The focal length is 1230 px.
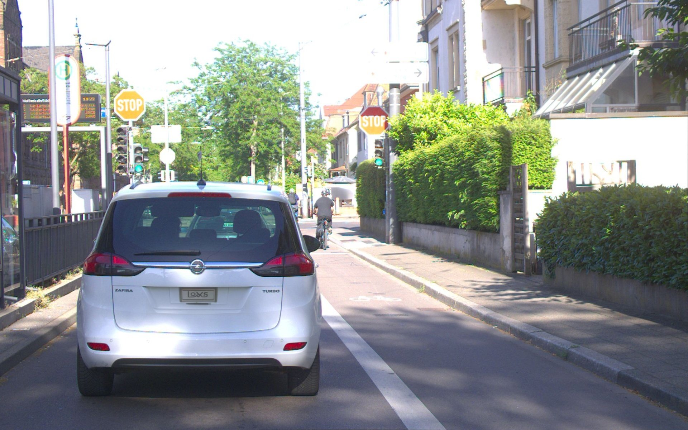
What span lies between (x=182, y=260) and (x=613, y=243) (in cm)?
819

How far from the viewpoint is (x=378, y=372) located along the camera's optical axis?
10715 mm

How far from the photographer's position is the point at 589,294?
55.0ft

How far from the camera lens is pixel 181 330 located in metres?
8.37

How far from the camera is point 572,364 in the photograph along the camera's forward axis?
37.9 ft

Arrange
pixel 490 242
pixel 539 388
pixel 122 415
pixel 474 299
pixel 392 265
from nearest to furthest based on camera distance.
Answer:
1. pixel 122 415
2. pixel 539 388
3. pixel 474 299
4. pixel 490 242
5. pixel 392 265

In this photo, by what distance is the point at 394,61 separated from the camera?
34698mm

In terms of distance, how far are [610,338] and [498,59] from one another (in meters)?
30.9

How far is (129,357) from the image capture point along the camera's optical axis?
8312 mm

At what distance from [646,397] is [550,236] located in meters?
8.85

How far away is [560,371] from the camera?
36.0 ft

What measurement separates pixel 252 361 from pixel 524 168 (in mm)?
13394

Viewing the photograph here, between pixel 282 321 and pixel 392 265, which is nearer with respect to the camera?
pixel 282 321

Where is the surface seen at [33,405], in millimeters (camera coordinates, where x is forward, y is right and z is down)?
(8872, -2231, 1401)

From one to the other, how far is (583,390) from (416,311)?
7.00 m

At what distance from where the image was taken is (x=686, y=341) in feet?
38.1

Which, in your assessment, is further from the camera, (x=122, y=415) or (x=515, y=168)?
(x=515, y=168)

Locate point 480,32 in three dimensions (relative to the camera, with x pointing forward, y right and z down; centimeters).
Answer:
(4224, 478, -608)

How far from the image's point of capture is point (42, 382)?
10.0 meters

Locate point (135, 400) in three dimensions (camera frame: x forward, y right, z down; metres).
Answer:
(9.00, -1.51, 1.38)

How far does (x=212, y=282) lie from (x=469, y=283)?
11.7 meters

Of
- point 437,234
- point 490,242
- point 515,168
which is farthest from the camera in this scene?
point 437,234
